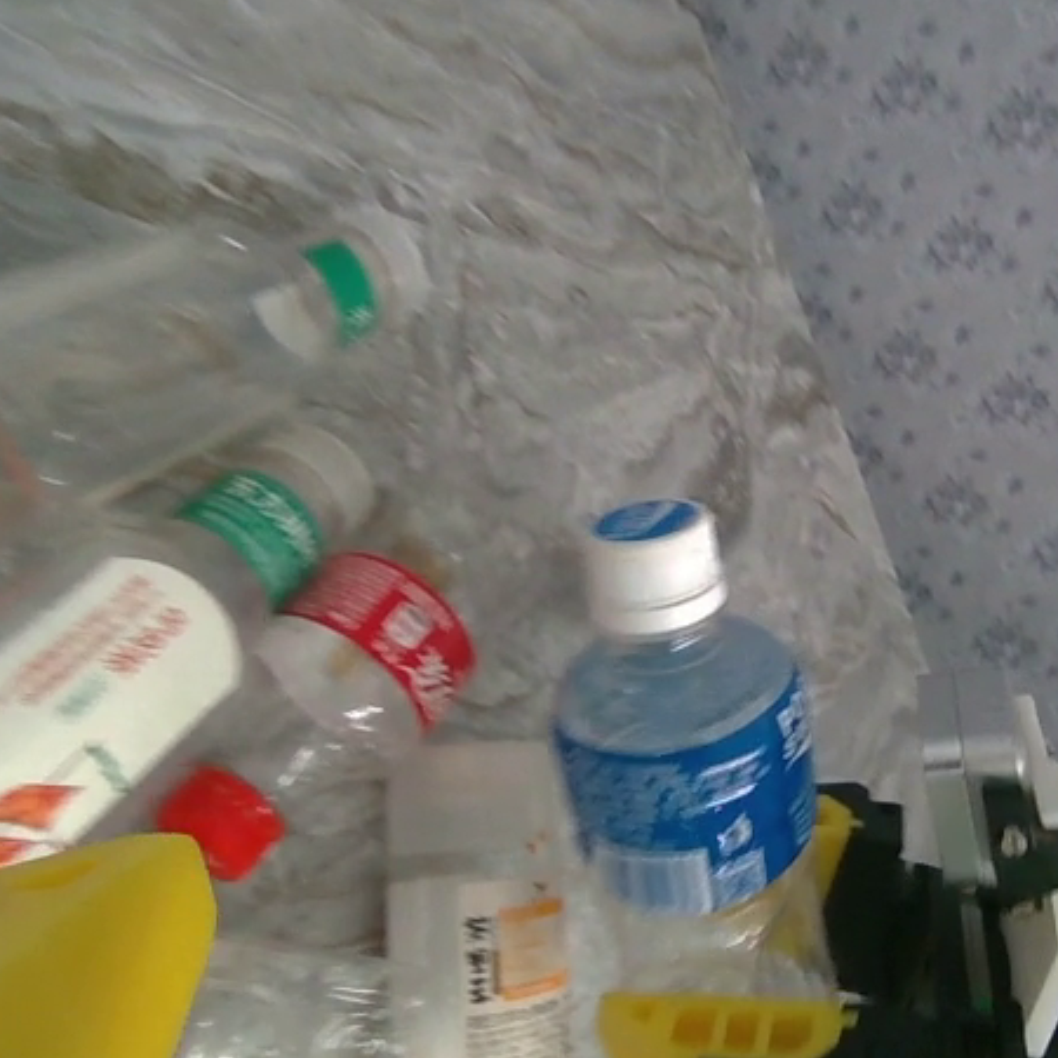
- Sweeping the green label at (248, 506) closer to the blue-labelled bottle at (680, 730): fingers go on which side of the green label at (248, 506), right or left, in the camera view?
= left
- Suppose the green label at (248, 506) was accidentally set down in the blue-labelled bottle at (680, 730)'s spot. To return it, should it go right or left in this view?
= left
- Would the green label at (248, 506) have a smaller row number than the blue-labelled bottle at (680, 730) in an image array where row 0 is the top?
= yes
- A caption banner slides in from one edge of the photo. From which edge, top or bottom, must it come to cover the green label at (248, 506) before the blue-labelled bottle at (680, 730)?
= top
